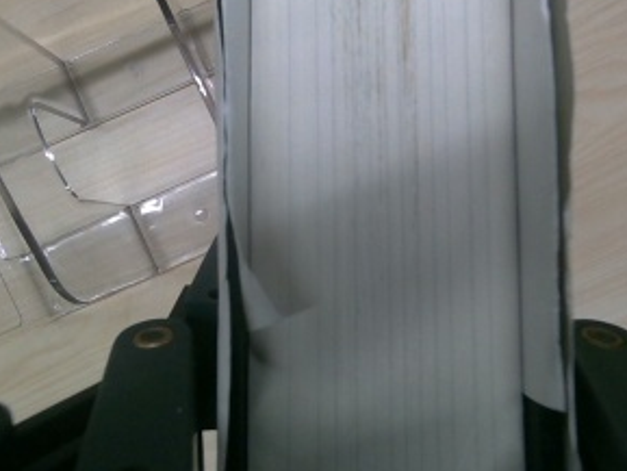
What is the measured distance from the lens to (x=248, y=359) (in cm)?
6.9

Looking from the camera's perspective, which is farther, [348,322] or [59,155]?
[59,155]

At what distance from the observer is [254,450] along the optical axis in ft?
0.228

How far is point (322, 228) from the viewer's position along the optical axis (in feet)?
0.227

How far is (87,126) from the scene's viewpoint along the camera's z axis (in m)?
0.290

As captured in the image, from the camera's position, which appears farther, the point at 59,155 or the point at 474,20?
the point at 59,155

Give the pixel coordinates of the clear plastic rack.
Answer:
(40, 185)

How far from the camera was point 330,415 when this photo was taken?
6.9 centimetres

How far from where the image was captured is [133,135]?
0.292 m

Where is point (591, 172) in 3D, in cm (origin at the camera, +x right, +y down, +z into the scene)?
(18.2, -4.1, 31.2)

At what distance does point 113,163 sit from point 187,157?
46 millimetres

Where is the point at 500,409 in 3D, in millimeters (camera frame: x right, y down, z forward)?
(27, 25, 69)

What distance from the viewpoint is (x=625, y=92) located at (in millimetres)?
310

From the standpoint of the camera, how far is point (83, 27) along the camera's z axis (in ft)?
0.938

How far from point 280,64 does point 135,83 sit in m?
0.255

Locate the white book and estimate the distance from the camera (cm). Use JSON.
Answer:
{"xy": [385, 237], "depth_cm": 6.9}

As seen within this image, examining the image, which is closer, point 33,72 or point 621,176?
point 33,72

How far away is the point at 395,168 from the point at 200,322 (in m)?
0.042
